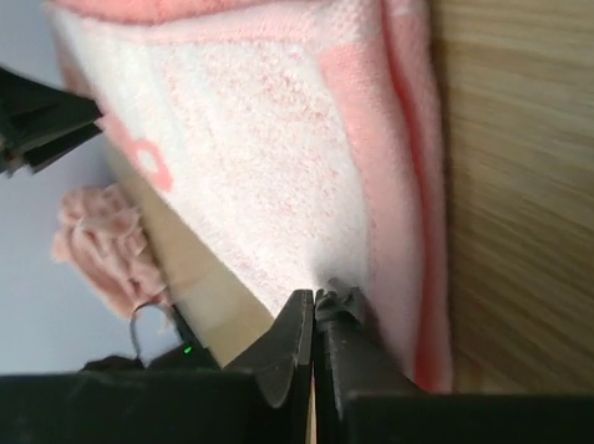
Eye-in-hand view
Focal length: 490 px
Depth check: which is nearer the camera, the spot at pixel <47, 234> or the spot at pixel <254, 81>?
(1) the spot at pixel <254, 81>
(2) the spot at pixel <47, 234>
1
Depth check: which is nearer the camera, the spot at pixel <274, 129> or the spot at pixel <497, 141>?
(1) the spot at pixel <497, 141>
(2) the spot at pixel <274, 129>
1
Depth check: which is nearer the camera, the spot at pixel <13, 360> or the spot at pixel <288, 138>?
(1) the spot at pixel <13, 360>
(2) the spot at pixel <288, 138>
2
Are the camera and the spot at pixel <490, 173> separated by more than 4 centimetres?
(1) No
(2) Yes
2
